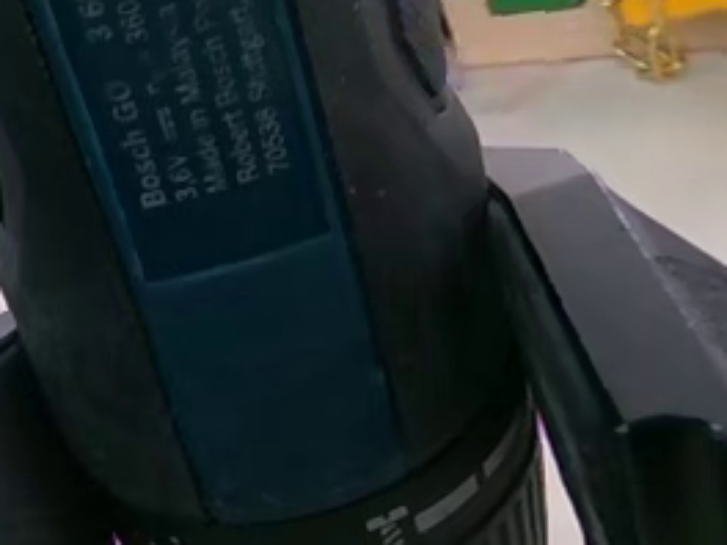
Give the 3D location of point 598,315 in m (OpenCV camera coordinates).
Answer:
(0.013, 0.002, 0.066)

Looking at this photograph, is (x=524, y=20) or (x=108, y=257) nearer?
(x=108, y=257)

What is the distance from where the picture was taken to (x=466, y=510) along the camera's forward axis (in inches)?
3.14

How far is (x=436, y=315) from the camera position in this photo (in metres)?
0.074

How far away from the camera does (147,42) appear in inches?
2.36

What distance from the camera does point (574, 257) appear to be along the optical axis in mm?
71

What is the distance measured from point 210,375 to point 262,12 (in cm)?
2.3

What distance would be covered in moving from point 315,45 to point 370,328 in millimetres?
19

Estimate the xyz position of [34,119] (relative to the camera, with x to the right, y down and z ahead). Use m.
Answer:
(-0.019, -0.009, 0.062)

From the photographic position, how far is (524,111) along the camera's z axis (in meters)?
0.455

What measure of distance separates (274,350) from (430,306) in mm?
11

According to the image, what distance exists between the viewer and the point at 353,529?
0.077m

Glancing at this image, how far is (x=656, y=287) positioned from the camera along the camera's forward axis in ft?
0.223

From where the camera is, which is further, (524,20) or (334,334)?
(524,20)

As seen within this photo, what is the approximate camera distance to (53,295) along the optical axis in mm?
69

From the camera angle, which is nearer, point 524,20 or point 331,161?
point 331,161

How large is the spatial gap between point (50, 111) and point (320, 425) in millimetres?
27

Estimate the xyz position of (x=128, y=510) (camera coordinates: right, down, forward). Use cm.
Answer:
(-1.7, 1.7, 7.8)

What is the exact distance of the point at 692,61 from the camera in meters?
0.454
